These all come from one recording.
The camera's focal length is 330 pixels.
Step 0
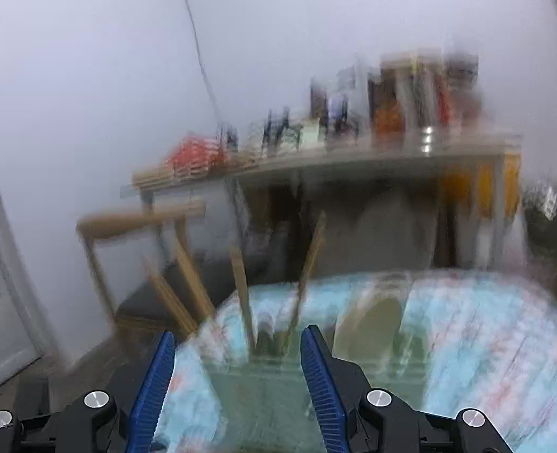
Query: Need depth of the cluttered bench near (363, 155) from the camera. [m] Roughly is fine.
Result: 0.7 m.
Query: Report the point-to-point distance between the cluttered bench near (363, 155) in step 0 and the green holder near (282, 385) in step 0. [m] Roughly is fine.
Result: 0.6 m.
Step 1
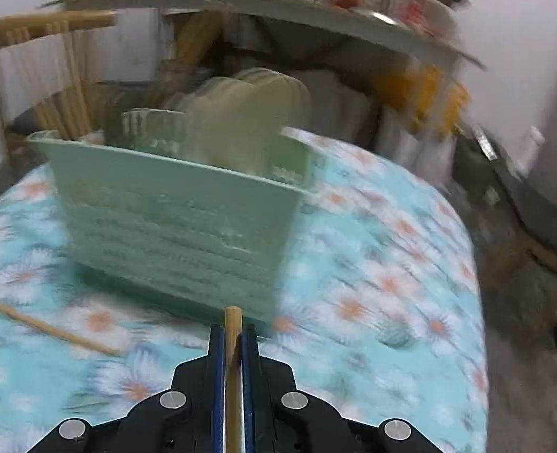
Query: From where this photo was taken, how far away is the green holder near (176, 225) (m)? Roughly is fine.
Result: 0.2 m.
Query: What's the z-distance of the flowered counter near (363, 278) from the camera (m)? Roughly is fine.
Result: 0.3 m.
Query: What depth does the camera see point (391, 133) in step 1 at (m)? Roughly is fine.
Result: 1.5 m.
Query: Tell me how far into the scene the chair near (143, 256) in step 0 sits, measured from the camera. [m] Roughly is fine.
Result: 1.7 m.
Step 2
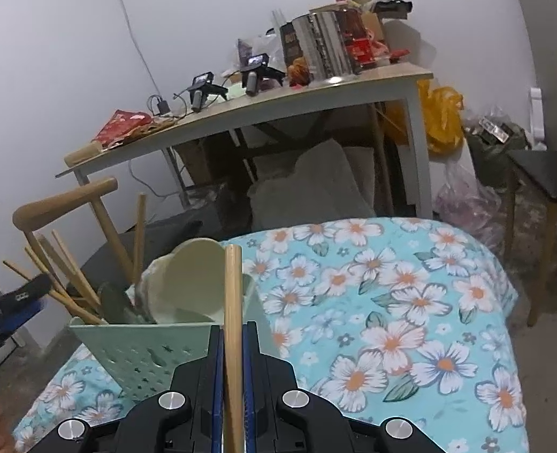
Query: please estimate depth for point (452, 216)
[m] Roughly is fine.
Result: 1.2 m.
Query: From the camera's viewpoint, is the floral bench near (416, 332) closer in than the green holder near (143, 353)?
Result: No.
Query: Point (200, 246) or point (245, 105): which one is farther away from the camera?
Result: Point (245, 105).
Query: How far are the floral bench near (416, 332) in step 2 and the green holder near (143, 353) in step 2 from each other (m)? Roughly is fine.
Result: 0.3 m.
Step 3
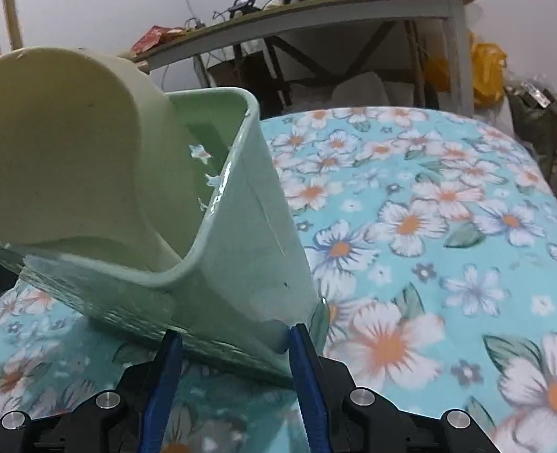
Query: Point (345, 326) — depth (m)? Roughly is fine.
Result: 0.2 m.
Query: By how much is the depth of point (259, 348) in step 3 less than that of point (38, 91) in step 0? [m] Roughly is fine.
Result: 1.1 m.
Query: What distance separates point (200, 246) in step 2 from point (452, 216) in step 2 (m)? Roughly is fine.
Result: 1.3 m.
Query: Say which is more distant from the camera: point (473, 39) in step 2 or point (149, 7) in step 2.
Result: Point (149, 7) in step 2.
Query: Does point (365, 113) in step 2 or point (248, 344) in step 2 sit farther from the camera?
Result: Point (365, 113) in step 2.
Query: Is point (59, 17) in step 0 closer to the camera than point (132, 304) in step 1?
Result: No.
